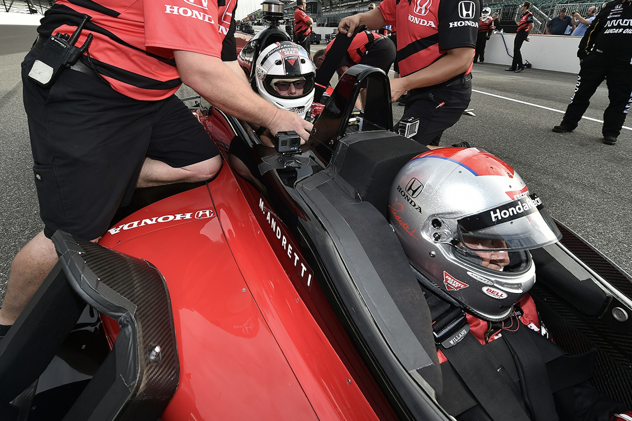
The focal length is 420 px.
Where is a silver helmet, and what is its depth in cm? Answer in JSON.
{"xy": [470, 227], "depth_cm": 76.8}
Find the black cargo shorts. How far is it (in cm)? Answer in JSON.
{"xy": [99, 147], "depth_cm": 95.6}
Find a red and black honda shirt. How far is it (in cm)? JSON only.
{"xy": [152, 2], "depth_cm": 85.0}
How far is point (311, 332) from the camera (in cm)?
76.0
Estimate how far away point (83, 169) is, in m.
0.94
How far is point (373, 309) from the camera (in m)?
0.67
